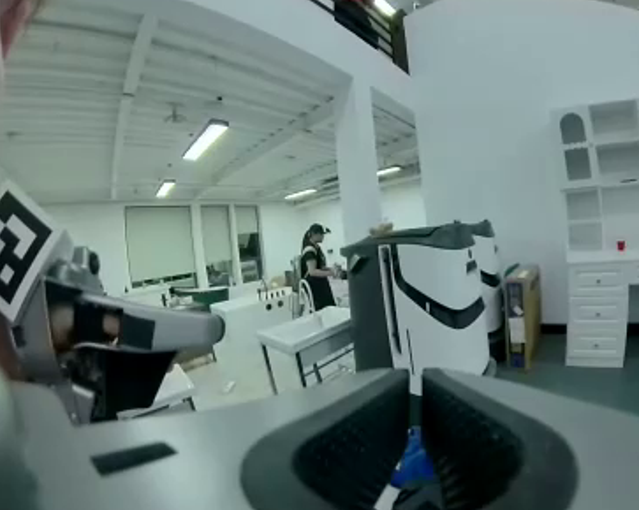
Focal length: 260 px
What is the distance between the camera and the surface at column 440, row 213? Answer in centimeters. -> 234.3 cm
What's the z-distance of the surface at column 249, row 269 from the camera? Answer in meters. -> 6.313 m
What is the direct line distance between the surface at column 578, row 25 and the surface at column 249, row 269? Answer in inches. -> 267.2 in
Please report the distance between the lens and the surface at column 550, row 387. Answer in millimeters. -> 1086 mm
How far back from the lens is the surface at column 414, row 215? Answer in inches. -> 192.4 in
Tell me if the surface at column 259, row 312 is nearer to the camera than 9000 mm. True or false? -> true
